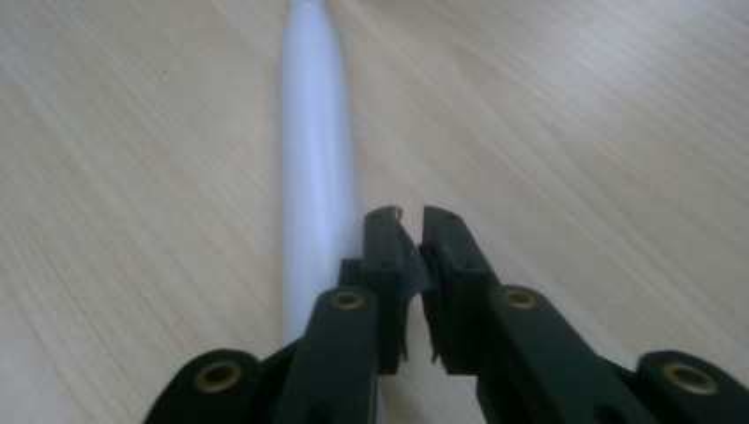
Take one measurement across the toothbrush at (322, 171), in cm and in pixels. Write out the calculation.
True size: about 2.5 cm
Edges: (281, 172), (354, 171)
Size in pixels = sqrt((354 - 281)^2 + (172 - 171)^2) = 73 px
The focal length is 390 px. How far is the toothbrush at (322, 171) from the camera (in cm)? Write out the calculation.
Depth = focal length * true size / size in pixels = 390 * 2.5 / 73 = 13.4 cm
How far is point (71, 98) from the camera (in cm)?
14.6
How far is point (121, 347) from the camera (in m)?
0.114
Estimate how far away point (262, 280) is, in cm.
12.5
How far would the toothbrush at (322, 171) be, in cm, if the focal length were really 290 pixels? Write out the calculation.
Depth = focal length * true size / size in pixels = 290 * 2.5 / 73 = 9.9 cm
